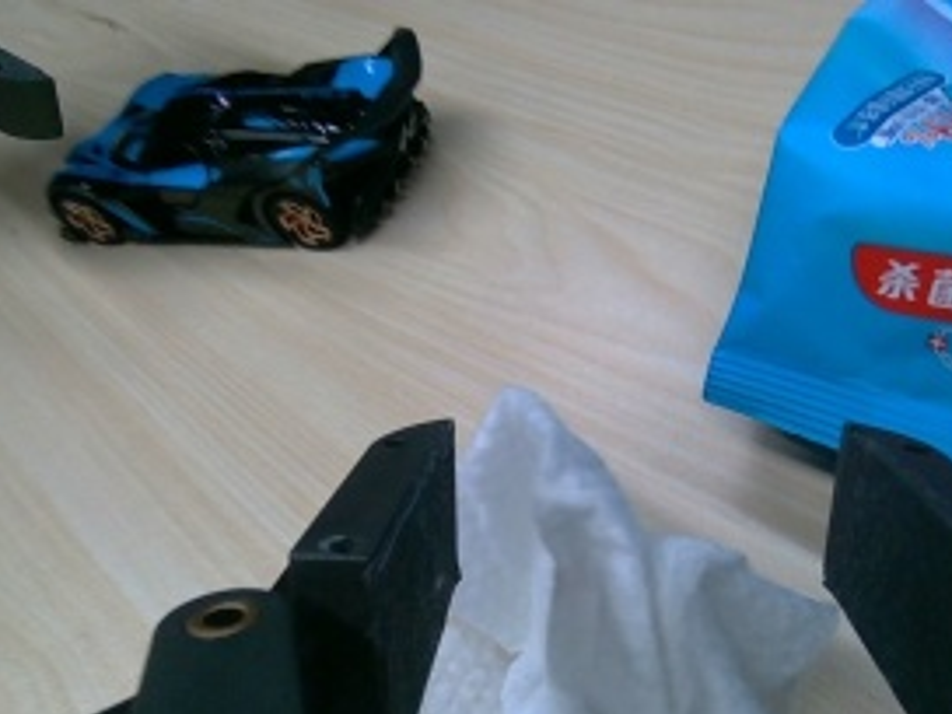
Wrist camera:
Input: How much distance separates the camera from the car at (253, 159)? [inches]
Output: 9.0in.
